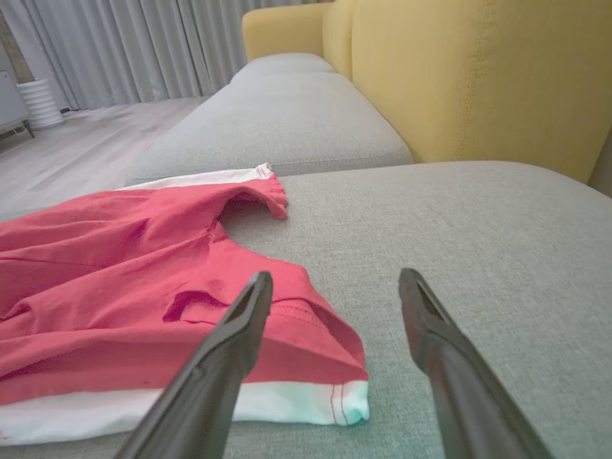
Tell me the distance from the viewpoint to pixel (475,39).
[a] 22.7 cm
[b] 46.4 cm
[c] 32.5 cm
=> [b] 46.4 cm
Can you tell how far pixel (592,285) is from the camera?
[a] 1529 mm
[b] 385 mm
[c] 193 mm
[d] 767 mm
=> [c] 193 mm
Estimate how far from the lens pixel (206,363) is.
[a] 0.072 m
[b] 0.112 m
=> [a] 0.072 m
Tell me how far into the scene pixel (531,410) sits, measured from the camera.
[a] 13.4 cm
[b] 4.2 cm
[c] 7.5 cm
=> [a] 13.4 cm
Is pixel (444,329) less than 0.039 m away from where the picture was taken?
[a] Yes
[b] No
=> [b] No
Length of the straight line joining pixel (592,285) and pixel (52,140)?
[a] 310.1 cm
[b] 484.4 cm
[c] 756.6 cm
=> [a] 310.1 cm
